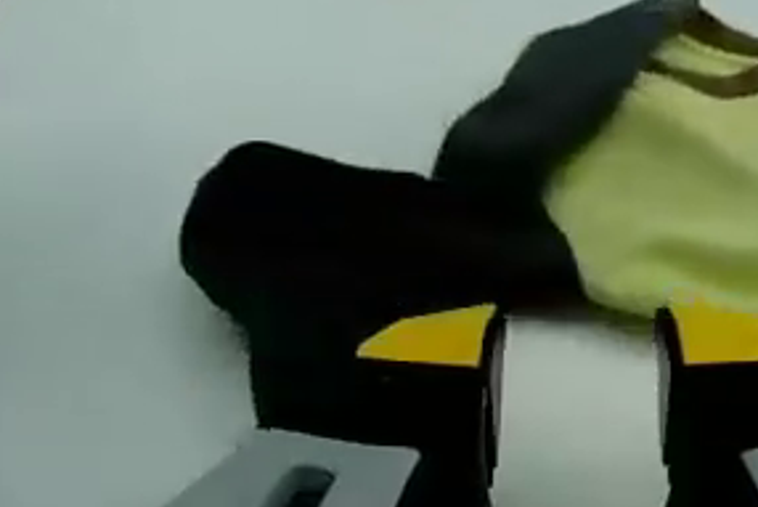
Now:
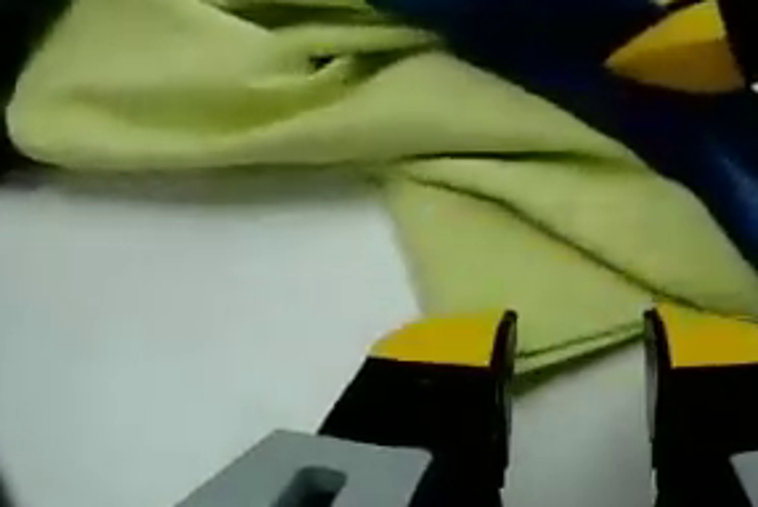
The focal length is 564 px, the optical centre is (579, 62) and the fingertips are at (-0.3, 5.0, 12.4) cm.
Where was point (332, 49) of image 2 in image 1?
out of view
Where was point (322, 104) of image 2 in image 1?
out of view
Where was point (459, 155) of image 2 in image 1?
out of view
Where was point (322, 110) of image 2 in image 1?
out of view
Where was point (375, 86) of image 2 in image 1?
out of view
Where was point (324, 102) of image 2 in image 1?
out of view
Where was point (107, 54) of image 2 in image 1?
[687, 211]
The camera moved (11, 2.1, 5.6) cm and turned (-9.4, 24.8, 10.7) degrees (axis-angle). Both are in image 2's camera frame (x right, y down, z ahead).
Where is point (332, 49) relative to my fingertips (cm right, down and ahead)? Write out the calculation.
Same point in image 1: out of view, so can't triangulate
Estimated depth ≈ 17.1 cm
Right of the camera ≈ -8.0 cm
Down from the camera ≈ -0.4 cm
From the fingertips = (right, down, depth) - fingertips = (-8.0, -0.4, 17.1) - (-0.3, 5.0, 12.4) = (-7.7, -5.4, 4.7) cm
If I closed now, would that point be between the fingertips? no
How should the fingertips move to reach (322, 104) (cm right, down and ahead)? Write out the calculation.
Same point in image 1: out of view, so can't triangulate
Estimated depth ≈ 16.0 cm
Right of the camera ≈ -7.9 cm
Down from the camera ≈ 1.3 cm
From the fingertips = (right, down, depth) - fingertips = (-7.9, 1.3, 16.0) - (-0.3, 5.0, 12.4) = (-7.6, -3.7, 3.6) cm
If I closed now, would that point be between the fingertips? no
